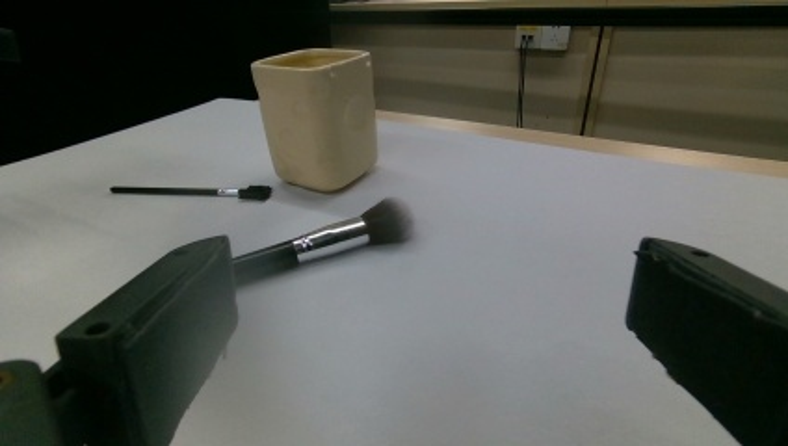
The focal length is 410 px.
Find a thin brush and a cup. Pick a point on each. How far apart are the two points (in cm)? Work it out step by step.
Thin brush: pixel (383, 223), depth ≈ 28.3 cm
Cup: pixel (313, 82), depth ≈ 30.5 cm
Offset across the image ≈ 12.0 cm
Depth offset = 30.5 - 28.3 = 2.2 cm
Straight-line distance = sqrt(offset across the image^2 + depth offset^2) = sqrt(12.0^2 + 2.2^2) = 12.2 cm
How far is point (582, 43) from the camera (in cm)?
130.9
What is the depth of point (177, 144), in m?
0.50
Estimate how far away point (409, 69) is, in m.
1.64
